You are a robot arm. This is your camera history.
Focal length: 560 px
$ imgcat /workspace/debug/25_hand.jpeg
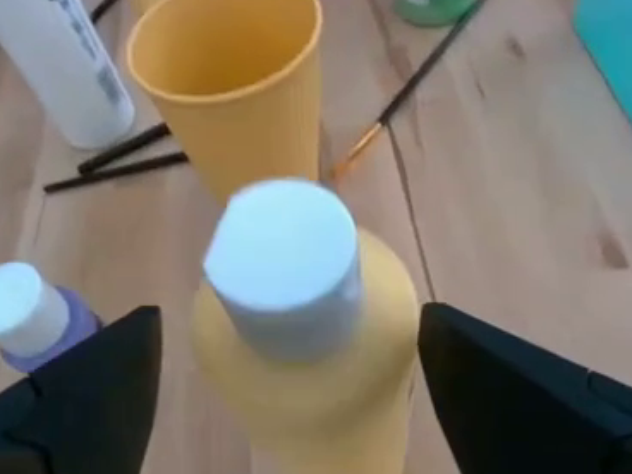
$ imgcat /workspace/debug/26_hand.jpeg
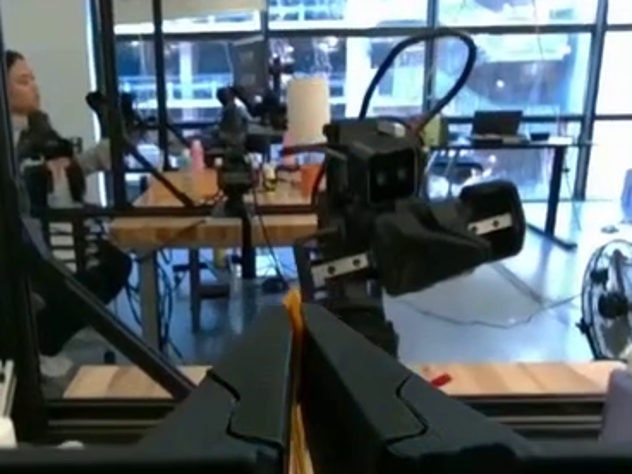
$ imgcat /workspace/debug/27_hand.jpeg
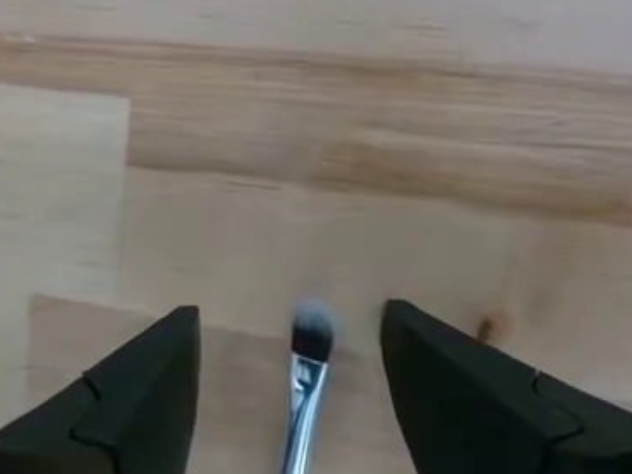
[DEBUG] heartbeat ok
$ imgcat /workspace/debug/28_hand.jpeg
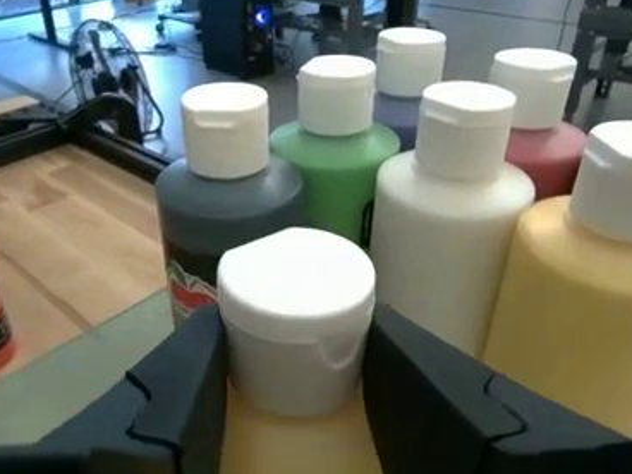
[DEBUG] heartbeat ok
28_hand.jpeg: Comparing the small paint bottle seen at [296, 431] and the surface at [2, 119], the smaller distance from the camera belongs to the small paint bottle seen at [296, 431].
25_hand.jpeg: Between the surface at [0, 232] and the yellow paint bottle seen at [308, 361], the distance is 0.28 m.
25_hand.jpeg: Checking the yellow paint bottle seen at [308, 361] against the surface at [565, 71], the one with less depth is the yellow paint bottle seen at [308, 361].
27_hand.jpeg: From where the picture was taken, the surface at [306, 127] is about 0.10 m away.
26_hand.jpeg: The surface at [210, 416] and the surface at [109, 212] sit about 1.69 m from each other.
